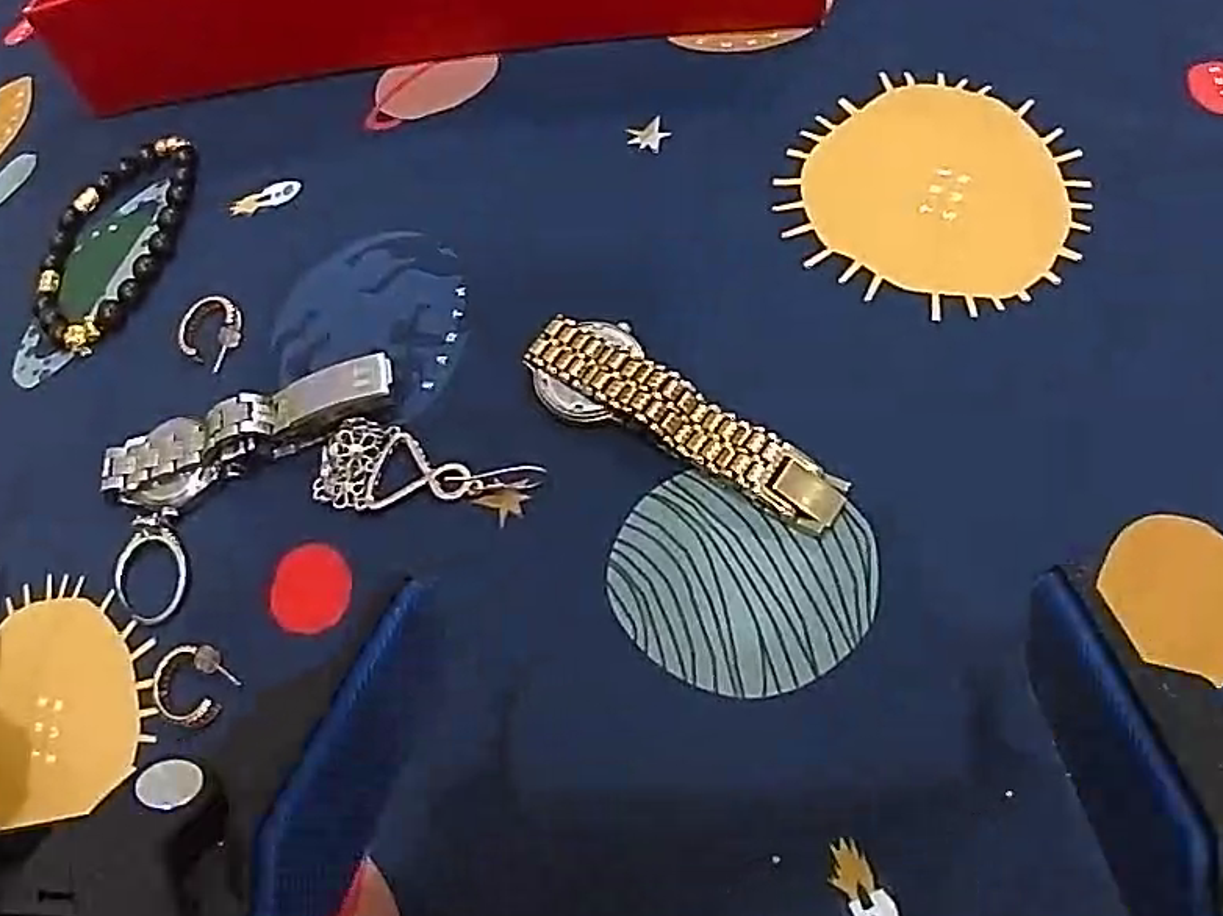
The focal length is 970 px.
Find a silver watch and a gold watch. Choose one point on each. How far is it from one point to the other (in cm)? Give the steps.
Silver watch: at (158, 471), depth ≈ 18.9 cm
Gold watch: at (591, 371), depth ≈ 19.1 cm
Gap across the image ≈ 10.4 cm
Depth gap = 19.1 - 18.9 = 0.2 cm
Total distance = sqrt(gap across the image^2 + depth gap^2) = sqrt(10.4^2 + 0.2^2) = 10.4 cm
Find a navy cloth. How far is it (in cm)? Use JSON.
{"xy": [688, 696], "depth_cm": 16.2}
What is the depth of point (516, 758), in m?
0.16
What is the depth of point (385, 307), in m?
0.21
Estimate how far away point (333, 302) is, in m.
0.22
